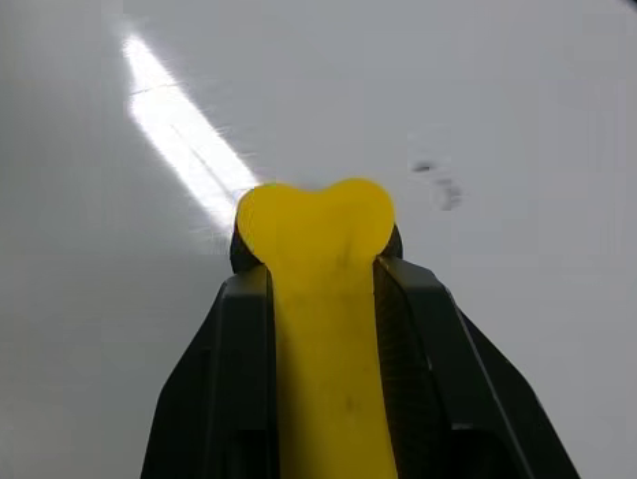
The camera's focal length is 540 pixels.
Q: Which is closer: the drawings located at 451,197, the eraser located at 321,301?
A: The eraser
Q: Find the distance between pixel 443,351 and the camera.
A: 7.1cm
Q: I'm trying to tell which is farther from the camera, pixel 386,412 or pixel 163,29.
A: Pixel 163,29
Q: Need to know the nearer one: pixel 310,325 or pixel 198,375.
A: Pixel 198,375
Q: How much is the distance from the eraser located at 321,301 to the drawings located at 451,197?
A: 6.2cm
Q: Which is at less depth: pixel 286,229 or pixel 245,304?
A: Pixel 245,304
